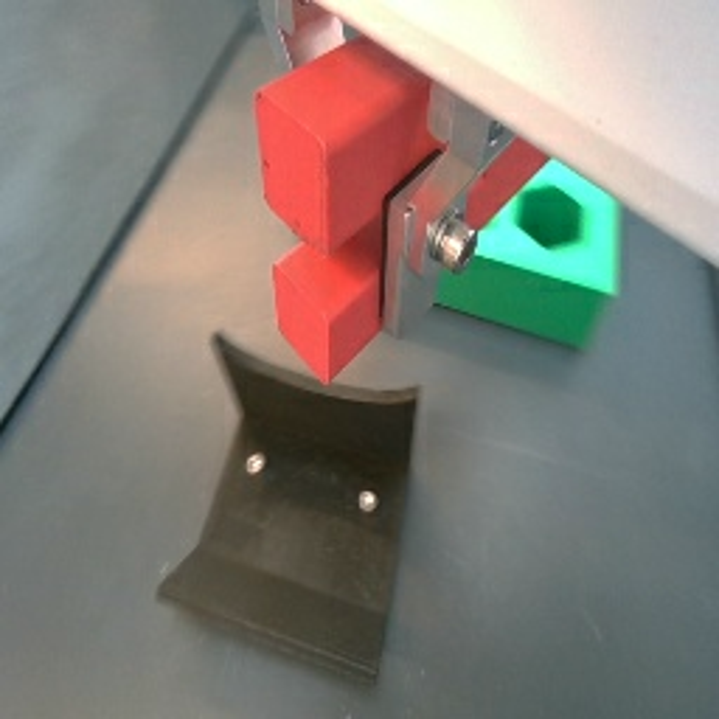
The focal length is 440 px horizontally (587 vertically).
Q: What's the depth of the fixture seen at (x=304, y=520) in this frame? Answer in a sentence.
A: Along the camera's viewing axis, the fixture seen at (x=304, y=520) is 273 millimetres out.
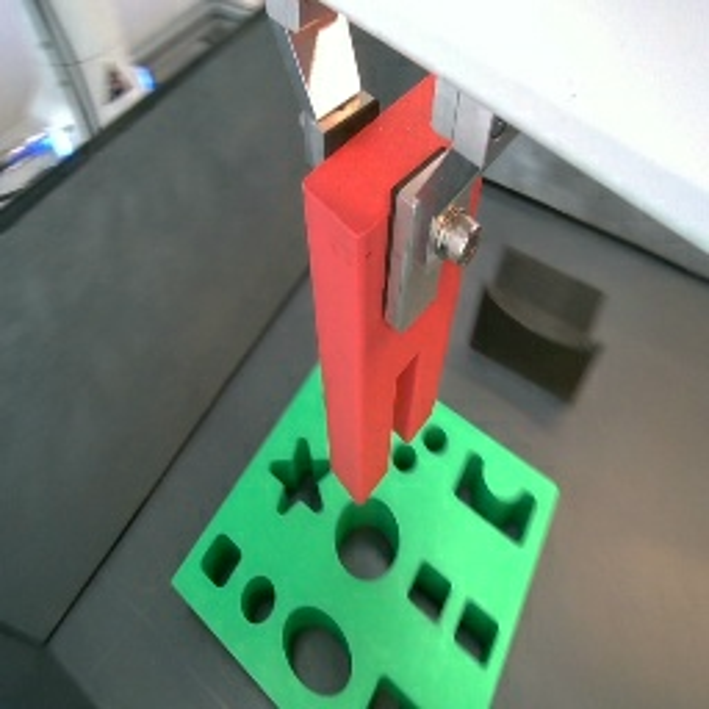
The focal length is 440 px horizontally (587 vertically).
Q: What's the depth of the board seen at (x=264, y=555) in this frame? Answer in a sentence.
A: Along the camera's viewing axis, the board seen at (x=264, y=555) is 344 millimetres out.
